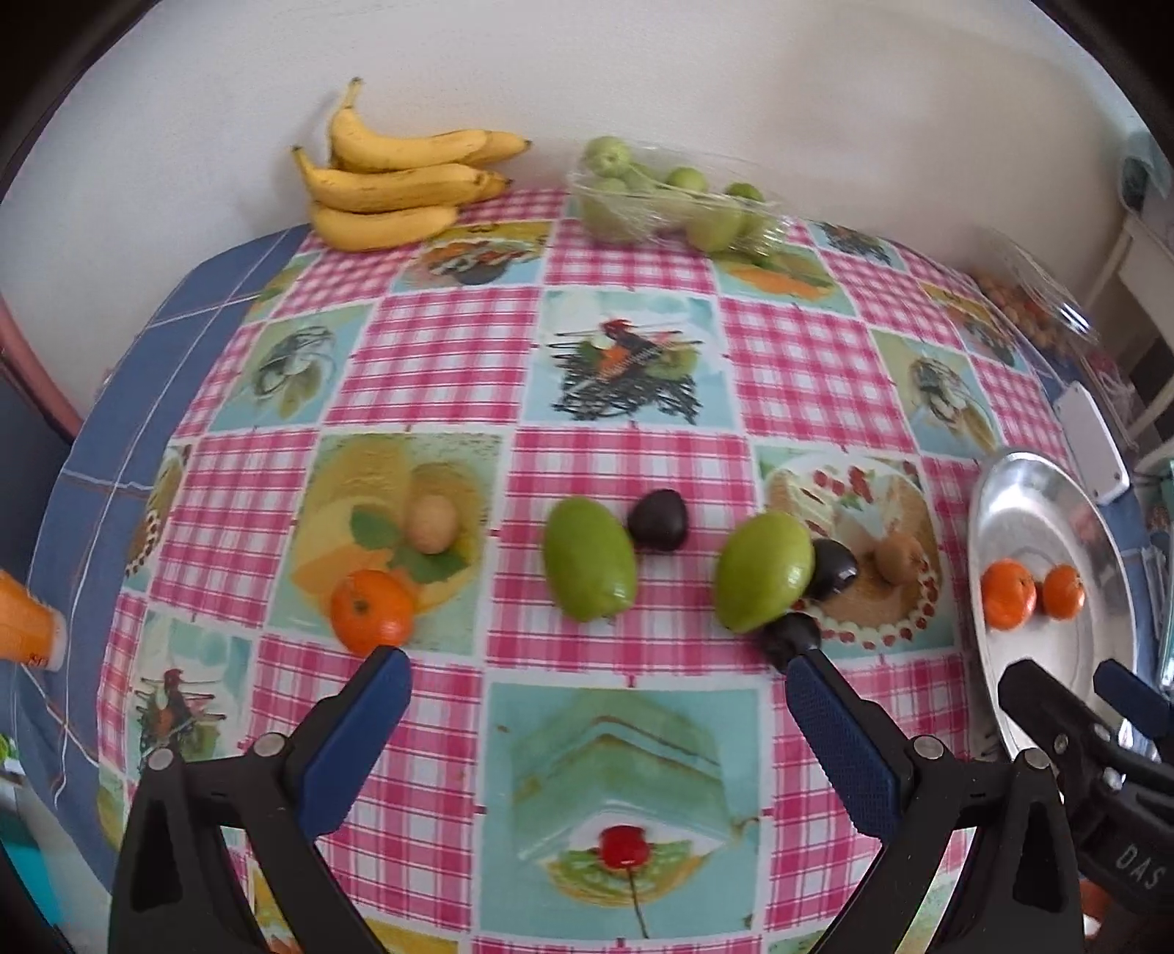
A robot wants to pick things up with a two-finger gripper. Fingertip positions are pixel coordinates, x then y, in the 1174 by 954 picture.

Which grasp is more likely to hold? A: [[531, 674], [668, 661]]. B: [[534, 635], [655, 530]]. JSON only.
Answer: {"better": "B", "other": "misses"}

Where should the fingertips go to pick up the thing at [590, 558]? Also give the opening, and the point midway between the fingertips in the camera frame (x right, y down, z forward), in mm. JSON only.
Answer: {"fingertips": [[519, 583], [652, 550]], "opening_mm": 57, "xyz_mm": [-4, 21, 187]}

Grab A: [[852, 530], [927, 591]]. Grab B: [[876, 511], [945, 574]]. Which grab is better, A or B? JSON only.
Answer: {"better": "A", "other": "slips"}

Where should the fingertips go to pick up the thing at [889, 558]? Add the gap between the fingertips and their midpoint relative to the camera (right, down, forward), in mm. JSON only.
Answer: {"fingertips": [[878, 621], [899, 516]], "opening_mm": 62, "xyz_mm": [147, 24, 189]}

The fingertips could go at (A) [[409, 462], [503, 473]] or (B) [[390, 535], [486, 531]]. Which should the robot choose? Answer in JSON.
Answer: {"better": "B", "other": "misses"}

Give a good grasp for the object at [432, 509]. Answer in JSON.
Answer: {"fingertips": [[396, 561], [476, 502]]}

